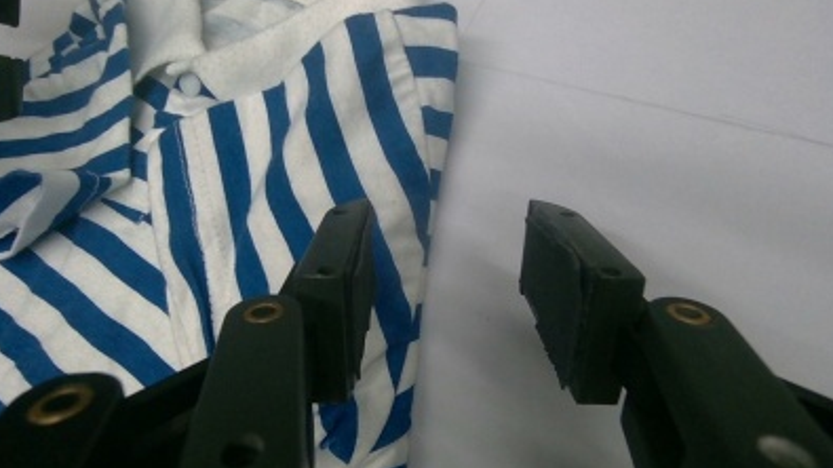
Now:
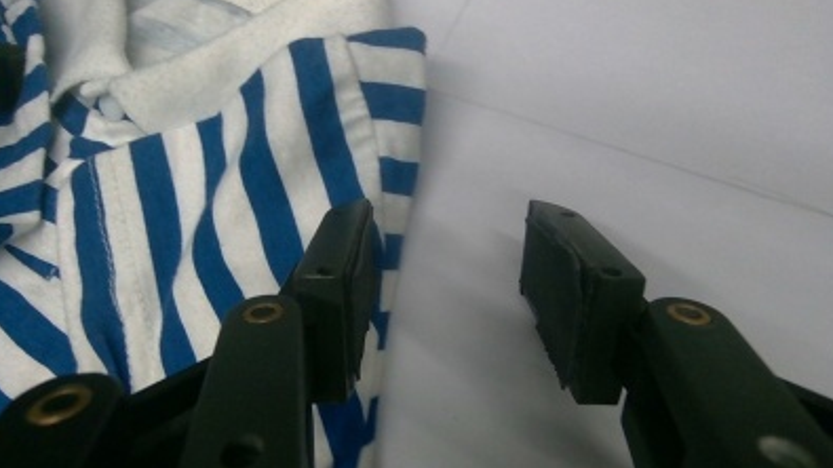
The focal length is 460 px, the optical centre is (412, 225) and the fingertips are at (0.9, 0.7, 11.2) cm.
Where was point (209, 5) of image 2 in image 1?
[270, 2]
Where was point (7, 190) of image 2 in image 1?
[100, 155]
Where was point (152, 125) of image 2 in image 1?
[227, 94]
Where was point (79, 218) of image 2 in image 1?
[166, 170]
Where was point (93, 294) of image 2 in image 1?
[179, 228]
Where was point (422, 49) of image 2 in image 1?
[455, 21]
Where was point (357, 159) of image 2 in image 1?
[403, 110]
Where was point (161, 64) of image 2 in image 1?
[234, 43]
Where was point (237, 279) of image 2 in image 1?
[305, 211]
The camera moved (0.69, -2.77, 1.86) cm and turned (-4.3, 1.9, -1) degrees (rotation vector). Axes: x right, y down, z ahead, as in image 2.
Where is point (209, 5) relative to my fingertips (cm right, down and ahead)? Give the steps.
In image 1: (270, 2)
Lens distortion: small
Without the rotation = (270, 2) rotated by (4.3, -1.9, 1) degrees = (251, -48)
Disparity in y = -48 − 5 = -53 px
Pixels from centre = -48 − 225 = -273 px
Depth = (focal length × move down − pixels from centre × move ahead) / disparity = (460 × (-2.77) − (-273) × 1.86) / (-53) = (-1274.2 − (-507.78)) / (-53) = -766.42 / (-53) = 14.5 cm
Right of the camera = (x − centre x) × depth / focal length = (209 − 412) × 14.5 / 460 = -6.4 cm
Down from the camera = (y − centre y) × depth / focal length = (5 − 225) × 14.5 / 460 = -6.9 cm
From the fingertips = (right, down, depth) − fingertips = (-6.4, -6.9, 14.5) − (0.9, 0.7, 11.2) = (-7.3, -7.6, 3.3) cm
Would the fingertips close on that exact spot? no
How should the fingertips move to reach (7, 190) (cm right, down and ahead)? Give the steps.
In image 1: (100, 155)
Lens distortion: small
Without the rotation = (100, 155) rotated by (4.3, -1.9, 1) degrees = (74, 111)
Disparity in y = 111 − 190 = -79 px
Pixels from centre = 111 − 225 = -114 px
Depth = (focal length × move down − pixels from centre × move ahead) / disparity = (460 × (-2.77) − (-114) × 1.86) / (-79) = (-1274.2 − (-212.04)) / (-79) = -1062.16 / (-79) = 13.4 cm
Right of the camera = (x − centre x) × depth / focal length = (7 − 412) × 13.4 / 460 = -11.8 cm
Down from the camera = (y − centre y) × depth / focal length = (190 − 225) × 13.4 / 460 = -1.0 cm
From the fingertips = (right, down, depth) − fingertips = (-11.8, -1.0, 13.4) − (0.9, 0.7, 11.2) = (-12.7, -1.7, 2.2) cm
Would the fingertips close on that exact spot? no
